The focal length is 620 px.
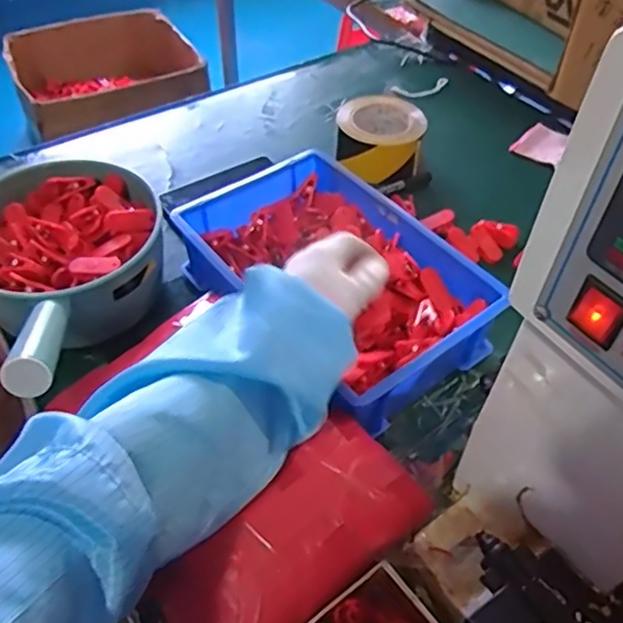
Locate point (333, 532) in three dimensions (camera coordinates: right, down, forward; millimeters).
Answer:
(16, 159, 447)

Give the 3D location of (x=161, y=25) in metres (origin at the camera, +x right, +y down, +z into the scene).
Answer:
(-0.551, -1.046, 2.273)

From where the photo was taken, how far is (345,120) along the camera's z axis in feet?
2.709

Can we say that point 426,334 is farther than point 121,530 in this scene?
Yes

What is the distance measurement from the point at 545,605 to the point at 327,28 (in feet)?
5.980

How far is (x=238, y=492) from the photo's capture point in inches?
16.72

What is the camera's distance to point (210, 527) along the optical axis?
1.381 ft

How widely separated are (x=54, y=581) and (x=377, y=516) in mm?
238

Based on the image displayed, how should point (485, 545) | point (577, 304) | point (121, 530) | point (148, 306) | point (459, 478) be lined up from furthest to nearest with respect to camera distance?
1. point (148, 306)
2. point (459, 478)
3. point (485, 545)
4. point (121, 530)
5. point (577, 304)

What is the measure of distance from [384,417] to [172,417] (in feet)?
0.776

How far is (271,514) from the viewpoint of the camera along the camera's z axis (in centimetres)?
44.9

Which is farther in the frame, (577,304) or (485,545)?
(485,545)

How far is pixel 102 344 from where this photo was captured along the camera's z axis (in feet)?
2.113

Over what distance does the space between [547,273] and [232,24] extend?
5.944ft

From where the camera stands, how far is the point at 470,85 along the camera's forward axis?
41.03 inches

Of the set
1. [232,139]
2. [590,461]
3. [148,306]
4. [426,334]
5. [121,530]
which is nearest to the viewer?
[121,530]

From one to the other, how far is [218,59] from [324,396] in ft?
5.857

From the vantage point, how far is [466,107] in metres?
1.019

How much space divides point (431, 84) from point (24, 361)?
82.6cm

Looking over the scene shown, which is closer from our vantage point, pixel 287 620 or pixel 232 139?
pixel 287 620

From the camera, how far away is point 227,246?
2.245 feet

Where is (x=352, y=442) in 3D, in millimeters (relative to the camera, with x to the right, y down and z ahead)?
(32, 103, 490)

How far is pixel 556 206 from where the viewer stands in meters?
0.280
